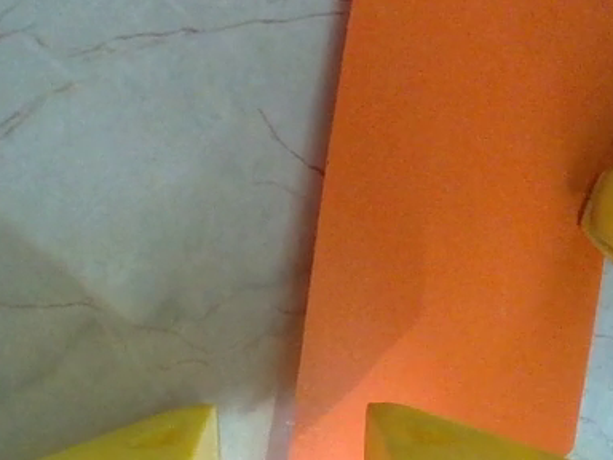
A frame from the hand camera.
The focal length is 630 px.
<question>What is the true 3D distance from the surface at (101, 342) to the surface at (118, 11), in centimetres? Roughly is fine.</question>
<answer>4 centimetres.</answer>
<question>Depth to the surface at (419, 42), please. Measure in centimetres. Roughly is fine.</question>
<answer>10 centimetres.</answer>
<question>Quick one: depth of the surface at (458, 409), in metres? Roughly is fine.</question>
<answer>0.14 metres.</answer>
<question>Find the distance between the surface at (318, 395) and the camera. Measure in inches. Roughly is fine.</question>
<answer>4 inches.</answer>
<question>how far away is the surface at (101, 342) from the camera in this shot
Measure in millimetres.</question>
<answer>80 millimetres.</answer>
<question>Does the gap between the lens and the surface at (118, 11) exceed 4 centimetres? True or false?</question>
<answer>True.</answer>
